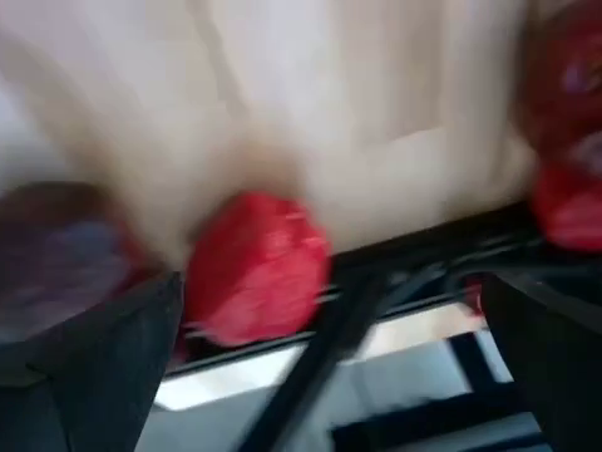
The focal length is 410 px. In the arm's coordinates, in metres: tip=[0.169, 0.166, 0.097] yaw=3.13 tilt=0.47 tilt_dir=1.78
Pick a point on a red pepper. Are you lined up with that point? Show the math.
Red pepper: at (257, 266)
Spot straight below the gripper: (301, 87)
Offset right in the picture ≈ -0.026 m
Offset up in the picture ≈ -0.069 m
Picture right, in the arm's axes = (cos(yaw), sin(yaw)) = (cos(3.13), sin(3.13)) = (-1.000, 0.012)
Picture up, in the arm's axes = (-sin(yaw), cos(yaw)) = (-0.012, -1.000)
Move = offset right × picture right + offset up × picture up = -0.026 × (-1.000, 0.012) + (-0.069) × (-0.012, -1.000) = (0.027, 0.069) m
Target = tip + move = (0.169, 0.166) + (0.027, 0.069) = (0.196, 0.235) m
Length of the move = √(0.027² + 0.069²) = 0.074 m
Lined up (within 0.02 m)? 0.074 ≥ 0.02, so no
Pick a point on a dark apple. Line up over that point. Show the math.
Dark apple: at (36, 256)
Spot straight below the gripper: (301, 87)
Offset right in the picture ≈ -0.119 m
Offset up in the picture ≈ -0.045 m
Picture right, in the arm's axes = (cos(yaw), sin(yaw)) = (cos(3.13), sin(3.13)) = (-1.000, 0.012)
Picture up, in the arm's axes = (-sin(yaw), cos(yaw)) = (-0.012, -1.000)
Move = offset right × picture right + offset up × picture up = -0.119 × (-1.000, 0.012) + (-0.045) × (-0.012, -1.000) = (0.120, 0.044) m
Target = tip + move = (0.169, 0.166) + (0.120, 0.044) = (0.289, 0.210) m
Length of the move = √(0.120² + 0.044²) = 0.128 m
Lined up before the move (within 0.02 m)? 0.128 ≥ 0.02, so no
